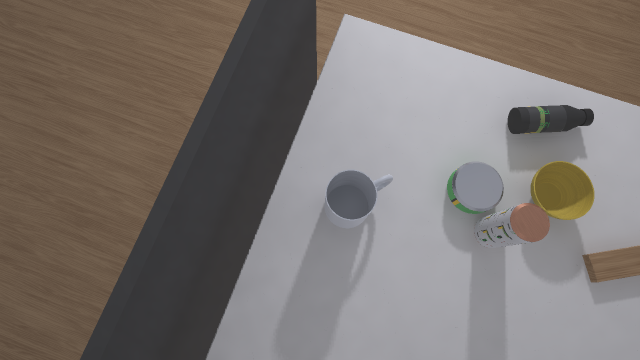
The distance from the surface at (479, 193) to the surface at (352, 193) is 207 millimetres.
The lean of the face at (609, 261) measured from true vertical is 90°.
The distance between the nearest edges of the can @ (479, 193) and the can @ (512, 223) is 8 millimetres.
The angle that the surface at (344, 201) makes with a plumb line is 90°.
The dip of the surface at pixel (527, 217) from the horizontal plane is 0°.
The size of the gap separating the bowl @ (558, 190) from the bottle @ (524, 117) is 63 millimetres.
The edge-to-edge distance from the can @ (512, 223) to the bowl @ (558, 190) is 49 millimetres.
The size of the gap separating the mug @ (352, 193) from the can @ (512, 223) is 159 millimetres.
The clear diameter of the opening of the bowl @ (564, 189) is 93 millimetres.
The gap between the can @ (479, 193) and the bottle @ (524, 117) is 82 millimetres.
